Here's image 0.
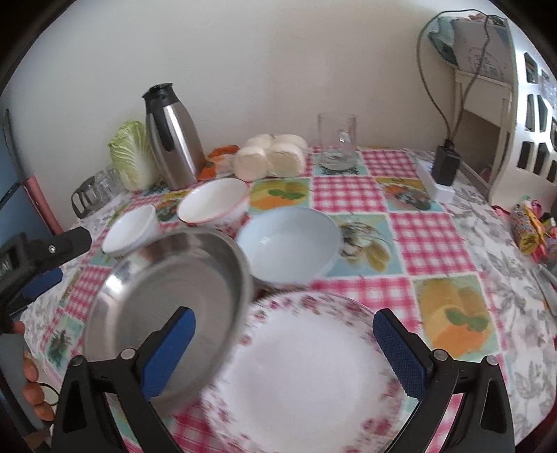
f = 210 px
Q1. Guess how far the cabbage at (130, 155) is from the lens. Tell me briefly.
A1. That's 429mm.

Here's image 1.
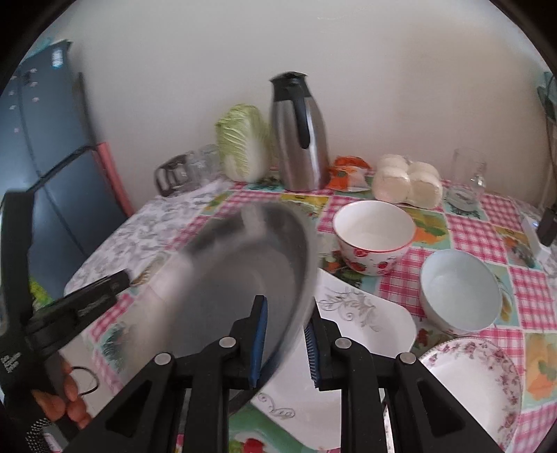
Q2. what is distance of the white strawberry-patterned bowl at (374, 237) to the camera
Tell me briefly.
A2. The depth is 308mm.

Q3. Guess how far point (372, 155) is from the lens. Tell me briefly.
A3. 524mm.

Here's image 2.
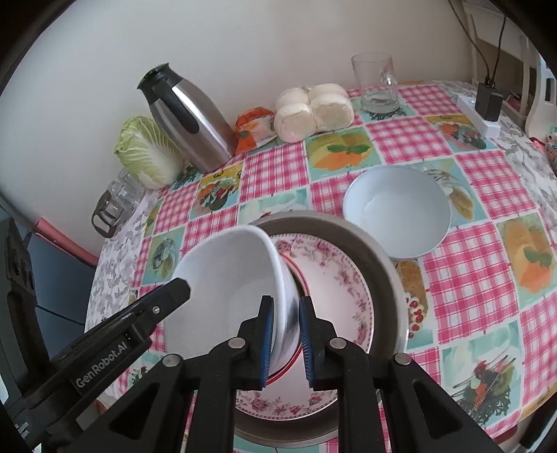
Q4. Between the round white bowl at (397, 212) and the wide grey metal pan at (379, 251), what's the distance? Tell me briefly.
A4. My estimate is 81mm.

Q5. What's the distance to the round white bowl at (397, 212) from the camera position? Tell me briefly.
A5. 215mm, roughly.

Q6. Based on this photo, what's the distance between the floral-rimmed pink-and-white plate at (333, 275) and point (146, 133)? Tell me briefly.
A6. I'd say 495mm.

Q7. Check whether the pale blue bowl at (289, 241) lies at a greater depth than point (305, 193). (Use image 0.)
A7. No

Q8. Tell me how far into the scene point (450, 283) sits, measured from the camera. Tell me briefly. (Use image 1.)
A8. About 202mm.

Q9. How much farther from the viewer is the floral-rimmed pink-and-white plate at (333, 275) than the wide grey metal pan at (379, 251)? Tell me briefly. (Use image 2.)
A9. It's 31mm farther away.

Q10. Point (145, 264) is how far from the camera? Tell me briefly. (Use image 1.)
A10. Depth: 384mm.

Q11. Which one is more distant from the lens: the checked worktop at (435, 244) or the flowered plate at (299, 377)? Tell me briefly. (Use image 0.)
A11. The checked worktop is farther.

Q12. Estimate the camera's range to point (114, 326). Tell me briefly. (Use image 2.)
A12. Estimated at 68mm.

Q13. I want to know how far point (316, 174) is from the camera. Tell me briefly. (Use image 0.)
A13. About 425mm from the camera.

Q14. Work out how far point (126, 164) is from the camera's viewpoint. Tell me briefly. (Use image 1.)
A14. Estimated at 1045mm.

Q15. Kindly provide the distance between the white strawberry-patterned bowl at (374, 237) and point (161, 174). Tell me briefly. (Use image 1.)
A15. My estimate is 638mm.

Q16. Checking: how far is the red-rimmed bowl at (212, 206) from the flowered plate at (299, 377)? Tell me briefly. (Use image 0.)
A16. Around 289mm.

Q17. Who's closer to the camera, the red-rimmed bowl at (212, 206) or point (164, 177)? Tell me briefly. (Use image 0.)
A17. The red-rimmed bowl at (212, 206) is the nearer one.

